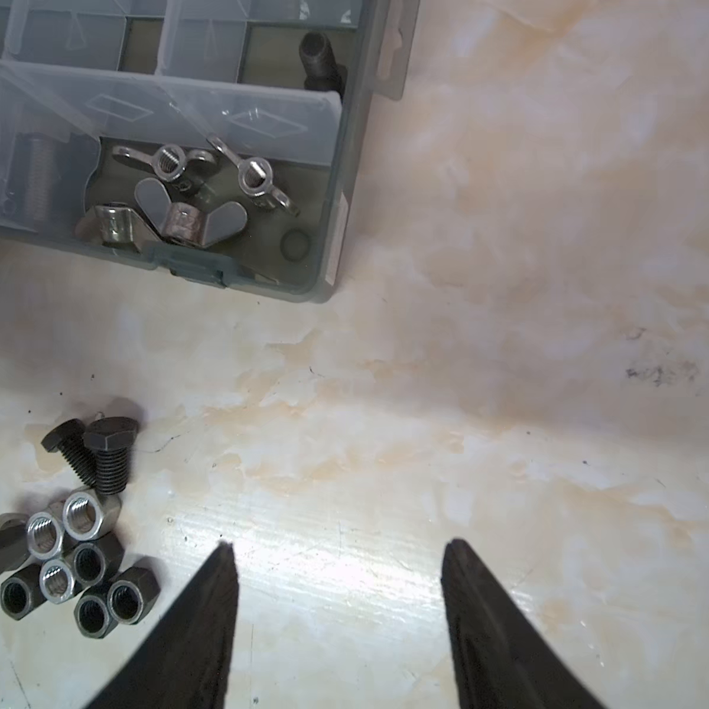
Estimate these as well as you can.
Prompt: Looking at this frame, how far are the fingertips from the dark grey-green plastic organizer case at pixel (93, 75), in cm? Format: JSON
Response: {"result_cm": 18.5}

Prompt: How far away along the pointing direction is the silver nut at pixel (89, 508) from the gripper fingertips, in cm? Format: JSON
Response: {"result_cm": 9.1}

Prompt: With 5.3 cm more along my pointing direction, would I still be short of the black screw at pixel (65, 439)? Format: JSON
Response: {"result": true}

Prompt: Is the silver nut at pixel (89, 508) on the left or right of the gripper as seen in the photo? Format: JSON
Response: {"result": "left"}

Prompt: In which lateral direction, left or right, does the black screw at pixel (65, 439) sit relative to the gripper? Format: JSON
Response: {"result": "left"}

